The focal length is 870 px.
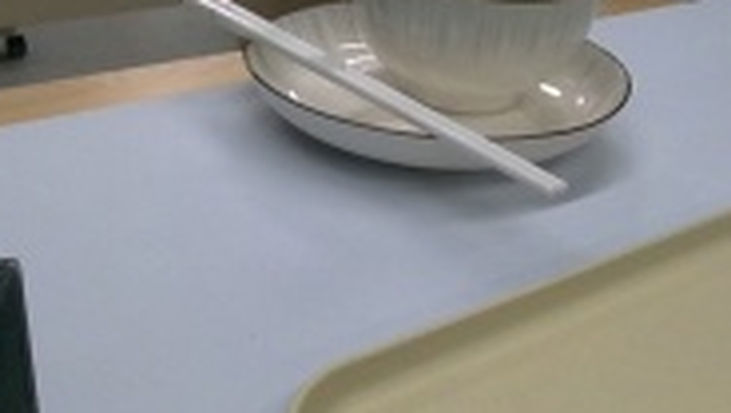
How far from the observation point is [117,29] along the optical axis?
1.832m

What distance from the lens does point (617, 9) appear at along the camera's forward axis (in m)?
0.696

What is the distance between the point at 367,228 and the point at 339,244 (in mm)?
16

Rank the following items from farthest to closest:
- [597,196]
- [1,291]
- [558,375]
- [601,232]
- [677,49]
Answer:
[677,49] → [597,196] → [601,232] → [558,375] → [1,291]

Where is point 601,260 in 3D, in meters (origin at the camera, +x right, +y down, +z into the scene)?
(0.080, 0.018, 0.294)

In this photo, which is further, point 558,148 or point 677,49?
point 677,49

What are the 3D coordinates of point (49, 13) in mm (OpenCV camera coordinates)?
(-514, -313, 1401)

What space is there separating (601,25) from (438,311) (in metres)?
0.352

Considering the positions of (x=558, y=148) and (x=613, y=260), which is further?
(x=558, y=148)

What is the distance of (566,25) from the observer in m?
0.374

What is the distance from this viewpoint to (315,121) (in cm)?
35.1

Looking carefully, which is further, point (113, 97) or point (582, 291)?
point (113, 97)

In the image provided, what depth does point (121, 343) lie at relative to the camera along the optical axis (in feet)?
0.855

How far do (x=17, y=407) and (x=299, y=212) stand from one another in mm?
253

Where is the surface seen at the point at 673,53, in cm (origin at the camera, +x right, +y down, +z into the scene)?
(18.9, -9.4, 53.7)

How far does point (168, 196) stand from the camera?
0.343 metres

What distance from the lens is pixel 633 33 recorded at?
569mm

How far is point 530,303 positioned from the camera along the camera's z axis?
0.275 meters

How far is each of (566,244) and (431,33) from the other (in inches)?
4.22

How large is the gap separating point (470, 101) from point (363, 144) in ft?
0.249

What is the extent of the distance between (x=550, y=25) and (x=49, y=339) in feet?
0.776

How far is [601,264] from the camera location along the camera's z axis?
0.958 feet

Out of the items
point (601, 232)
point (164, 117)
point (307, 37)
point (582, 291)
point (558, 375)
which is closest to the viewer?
point (558, 375)
